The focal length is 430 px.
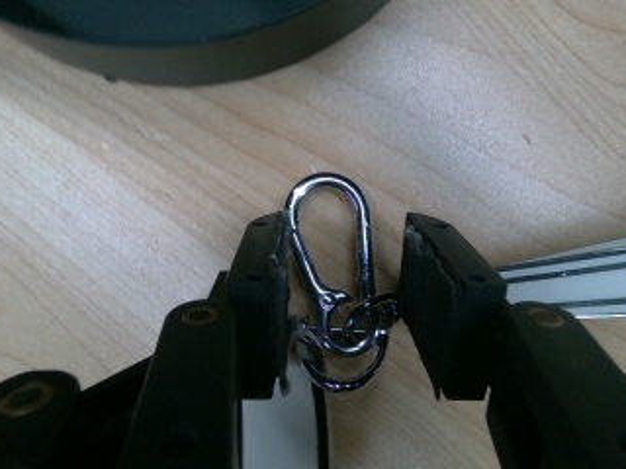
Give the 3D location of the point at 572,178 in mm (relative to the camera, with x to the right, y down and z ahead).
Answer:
(69, -15, 113)

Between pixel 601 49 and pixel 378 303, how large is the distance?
0.089 m

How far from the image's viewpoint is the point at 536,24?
0.361 ft

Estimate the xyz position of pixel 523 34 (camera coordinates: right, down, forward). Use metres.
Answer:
(0.055, -0.052, 0.110)

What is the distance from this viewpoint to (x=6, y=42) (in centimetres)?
10.6

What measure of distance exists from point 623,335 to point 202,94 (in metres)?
0.131

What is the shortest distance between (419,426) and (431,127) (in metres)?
0.081

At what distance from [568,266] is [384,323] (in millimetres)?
50

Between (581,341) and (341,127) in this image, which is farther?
(341,127)

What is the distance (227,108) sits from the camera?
0.358 feet

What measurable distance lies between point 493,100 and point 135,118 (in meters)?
0.093

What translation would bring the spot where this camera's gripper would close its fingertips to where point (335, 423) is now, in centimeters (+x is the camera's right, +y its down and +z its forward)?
(-0.2, 4.5, 0.3)

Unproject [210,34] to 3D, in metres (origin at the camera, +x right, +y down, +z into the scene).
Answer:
(-0.026, -0.050, 0.106)

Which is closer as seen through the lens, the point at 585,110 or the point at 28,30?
the point at 28,30

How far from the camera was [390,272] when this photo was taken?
11.4cm

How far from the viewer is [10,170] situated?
10.9cm

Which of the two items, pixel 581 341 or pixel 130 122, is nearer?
pixel 581 341

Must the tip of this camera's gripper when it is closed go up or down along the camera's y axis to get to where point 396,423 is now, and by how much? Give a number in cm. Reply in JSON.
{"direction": "down", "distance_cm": 4.6}

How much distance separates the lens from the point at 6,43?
0.106m

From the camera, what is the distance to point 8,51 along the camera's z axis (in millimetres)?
106

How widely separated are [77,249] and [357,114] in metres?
0.081

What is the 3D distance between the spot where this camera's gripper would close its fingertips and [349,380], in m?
0.032

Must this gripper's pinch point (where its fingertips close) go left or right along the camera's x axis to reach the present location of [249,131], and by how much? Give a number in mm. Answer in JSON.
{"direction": "left", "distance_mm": 25}

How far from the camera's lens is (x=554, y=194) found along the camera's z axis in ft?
0.373

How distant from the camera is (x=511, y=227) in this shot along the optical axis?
0.114 metres
